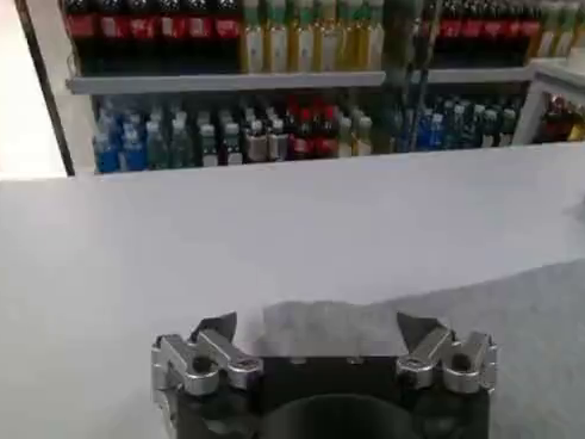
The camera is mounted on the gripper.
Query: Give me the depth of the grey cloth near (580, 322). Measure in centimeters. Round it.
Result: 26 cm
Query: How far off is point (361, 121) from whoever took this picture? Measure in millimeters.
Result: 1277 mm
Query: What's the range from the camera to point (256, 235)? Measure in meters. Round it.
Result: 0.33 m
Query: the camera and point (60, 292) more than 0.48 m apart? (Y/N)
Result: N
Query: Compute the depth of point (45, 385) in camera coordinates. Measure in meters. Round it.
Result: 0.21 m
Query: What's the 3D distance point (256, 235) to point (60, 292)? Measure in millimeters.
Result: 148 mm
